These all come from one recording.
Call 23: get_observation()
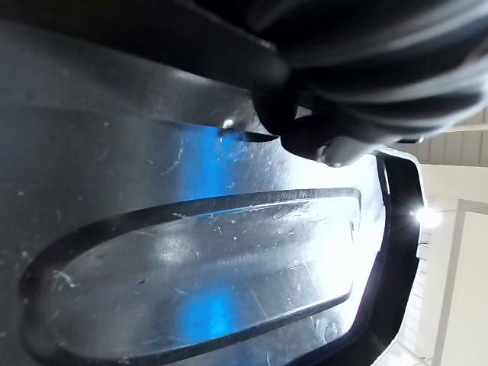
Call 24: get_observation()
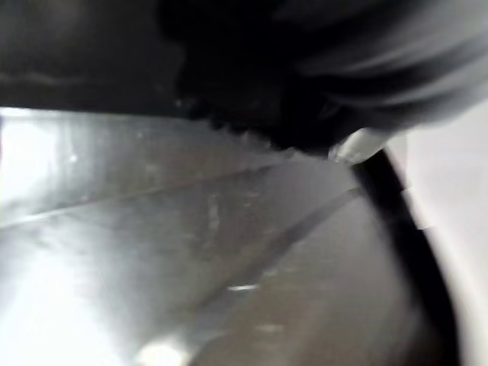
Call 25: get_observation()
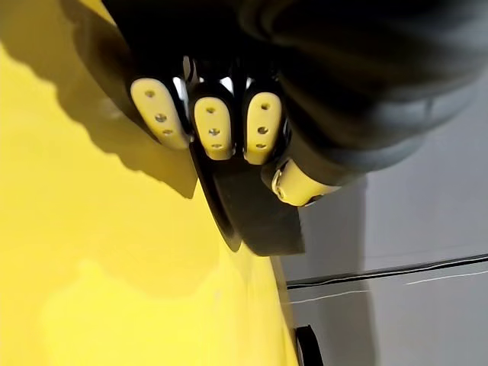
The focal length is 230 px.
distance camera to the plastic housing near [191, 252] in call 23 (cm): 10.7
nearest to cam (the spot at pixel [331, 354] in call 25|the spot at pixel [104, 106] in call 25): spot at pixel [104, 106] in call 25
